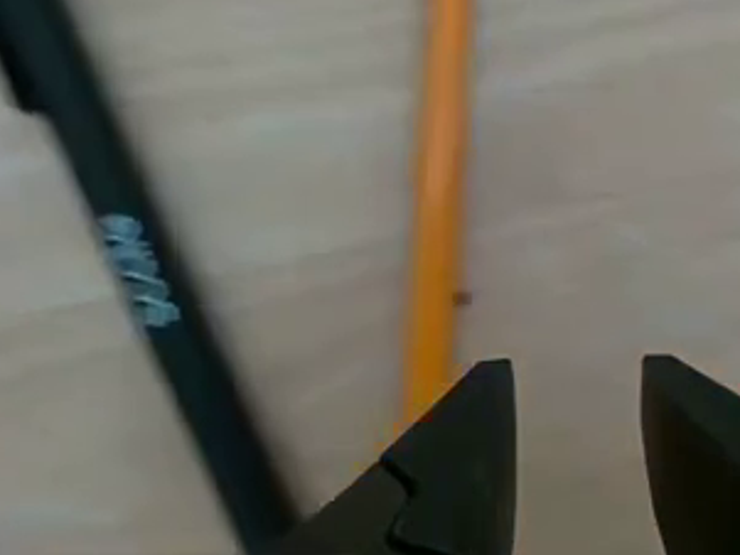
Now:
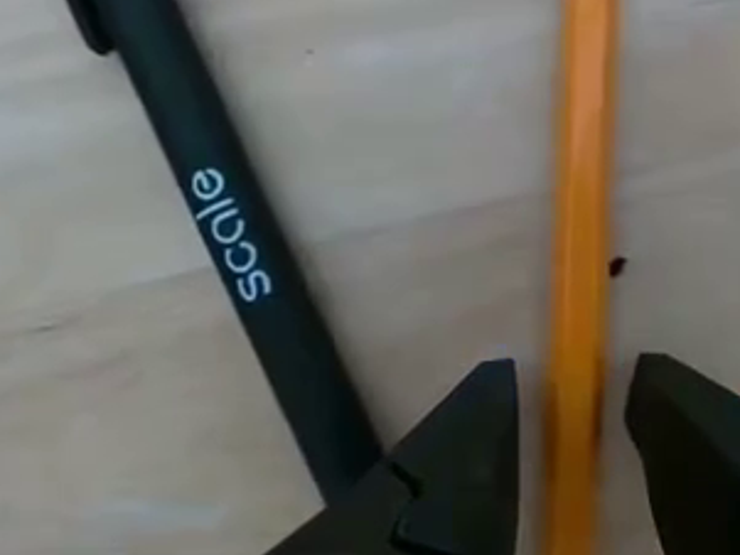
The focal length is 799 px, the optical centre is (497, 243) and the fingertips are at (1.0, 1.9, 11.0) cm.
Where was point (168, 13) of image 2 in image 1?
[84, 82]
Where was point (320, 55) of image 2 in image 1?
[212, 123]
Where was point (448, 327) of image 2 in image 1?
[320, 352]
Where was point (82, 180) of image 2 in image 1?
out of view
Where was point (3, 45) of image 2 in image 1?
out of view
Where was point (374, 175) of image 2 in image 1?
[258, 224]
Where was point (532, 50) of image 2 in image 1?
[391, 124]
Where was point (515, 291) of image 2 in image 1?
[375, 320]
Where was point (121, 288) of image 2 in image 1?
[32, 315]
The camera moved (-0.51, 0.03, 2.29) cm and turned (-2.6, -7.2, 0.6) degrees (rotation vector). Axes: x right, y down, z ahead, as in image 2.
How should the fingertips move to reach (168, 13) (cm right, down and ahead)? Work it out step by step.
Match in image 1: (84, 82)
Lens distortion: small
With the camera's turn undone = (84, 82) rotated by (2.6, 7.2, -0.6) degrees = (199, 57)
Disparity in y = 57 - 13 = 44 px
Pixels from centre = 57 - 243 = -186 px
Depth = (focal length * move down - pixels from centre * move ahead) / disparity = (799 * 0.03 - (-186) * 2.29) / 44 = (23.97 - (-425.94)) / 44 = 449.91 / 44 = 10.2 cm
Right of the camera = (x - centre x) * depth / focal length = (168 - 497) * 10.2 / 799 = -4.2 cm
Down from the camera = (y - centre y) * depth / focal length = (13 - 243) * 10.2 / 799 = -2.9 cm
From the fingertips = (right, down, depth) - fingertips = (-4.2, -2.9, 10.2) - (1.0, 1.9, 11.0) = (-5.2, -4.8, -0.8) cm
Between the fingers? no
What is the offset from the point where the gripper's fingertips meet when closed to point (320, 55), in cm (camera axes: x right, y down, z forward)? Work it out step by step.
Match in image 1: (212, 123)
Lens distortion: small
With the camera's turn undone = (212, 123) rotated by (2.6, 7.2, -0.6) degrees = (318, 93)
Disparity in y = 93 - 55 = 38 px
Pixels from centre = 93 - 243 = -150 px
Depth = (focal length * move down - pixels from centre * move ahead) / disparity = (799 * 0.03 - (-150) * 2.29) / 38 = (23.97 - (-343.5)) / 38 = 367.47 / 38 = 9.7 cm
Right of the camera = (x - centre x) * depth / focal length = (320 - 497) * 9.7 / 799 = -2.1 cm
Down from the camera = (y - centre y) * depth / focal length = (55 - 243) * 9.7 / 799 = -2.3 cm
From the fingertips = (right, down, depth) - fingertips = (-2.1, -2.3, 9.7) - (1.0, 1.9, 11.0) = (-3.1, -4.2, -1.3) cm
Between the fingers? no
